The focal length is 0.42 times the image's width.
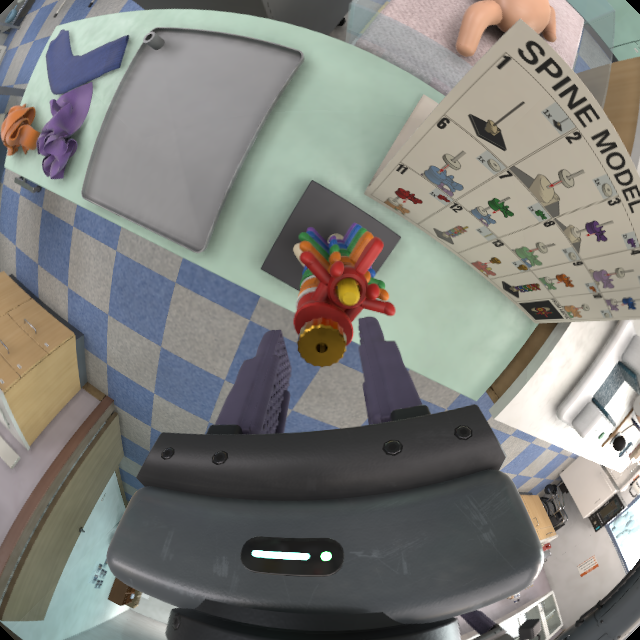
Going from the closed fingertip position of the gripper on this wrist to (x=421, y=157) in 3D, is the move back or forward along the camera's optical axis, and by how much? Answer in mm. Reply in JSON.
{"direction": "forward", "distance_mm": 77}

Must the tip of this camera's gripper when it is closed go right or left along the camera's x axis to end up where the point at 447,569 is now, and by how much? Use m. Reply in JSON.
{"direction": "right", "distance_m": 0.019}

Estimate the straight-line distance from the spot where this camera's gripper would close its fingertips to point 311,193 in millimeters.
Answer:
261

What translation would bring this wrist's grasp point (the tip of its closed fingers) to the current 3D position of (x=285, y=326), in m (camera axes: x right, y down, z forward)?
(-0.175, 0.018, 1.182)

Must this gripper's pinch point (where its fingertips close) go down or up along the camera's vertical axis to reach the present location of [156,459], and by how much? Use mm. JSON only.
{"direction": "down", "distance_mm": 25}

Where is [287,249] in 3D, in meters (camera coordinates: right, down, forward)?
(-0.046, -0.100, 0.369)

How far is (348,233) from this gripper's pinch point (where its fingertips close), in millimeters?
176

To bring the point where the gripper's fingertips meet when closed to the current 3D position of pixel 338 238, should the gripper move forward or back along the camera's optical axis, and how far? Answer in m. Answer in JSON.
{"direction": "forward", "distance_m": 0.169}

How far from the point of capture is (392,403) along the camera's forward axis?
81 millimetres

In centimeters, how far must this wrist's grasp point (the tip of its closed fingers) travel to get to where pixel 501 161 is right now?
23.5

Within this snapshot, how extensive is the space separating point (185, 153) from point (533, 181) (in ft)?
1.478

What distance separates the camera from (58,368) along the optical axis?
3.874 ft

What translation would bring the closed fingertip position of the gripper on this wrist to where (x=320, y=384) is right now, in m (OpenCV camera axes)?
(0.001, 0.351, 1.331)

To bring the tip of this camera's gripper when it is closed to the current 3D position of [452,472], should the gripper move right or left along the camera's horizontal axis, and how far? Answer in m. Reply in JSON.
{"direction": "right", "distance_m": 0.026}

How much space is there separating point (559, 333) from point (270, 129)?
0.635 m

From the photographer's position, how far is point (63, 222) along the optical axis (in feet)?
3.518

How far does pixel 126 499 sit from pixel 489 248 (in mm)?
4976

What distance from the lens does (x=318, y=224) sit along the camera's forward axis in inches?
13.90

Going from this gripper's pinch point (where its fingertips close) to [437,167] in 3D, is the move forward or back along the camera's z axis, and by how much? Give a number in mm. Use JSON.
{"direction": "forward", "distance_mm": 79}

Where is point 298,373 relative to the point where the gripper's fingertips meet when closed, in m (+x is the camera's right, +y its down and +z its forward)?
(-0.121, 0.282, 1.302)
